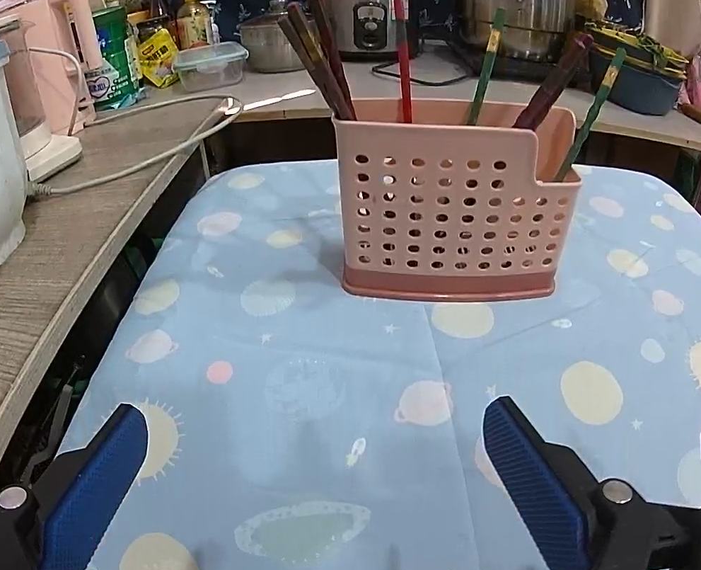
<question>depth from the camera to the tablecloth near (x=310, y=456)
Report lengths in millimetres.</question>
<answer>Around 248 mm.</answer>
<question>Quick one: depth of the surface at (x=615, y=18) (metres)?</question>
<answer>Around 0.860 m.</answer>
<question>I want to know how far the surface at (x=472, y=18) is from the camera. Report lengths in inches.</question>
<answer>Around 30.2 in.</answer>
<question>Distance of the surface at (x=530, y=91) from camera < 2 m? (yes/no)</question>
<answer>Yes.</answer>
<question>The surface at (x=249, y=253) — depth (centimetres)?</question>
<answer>Around 40.2 cm.</answer>
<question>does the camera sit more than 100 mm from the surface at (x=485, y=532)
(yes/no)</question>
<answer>Yes.</answer>
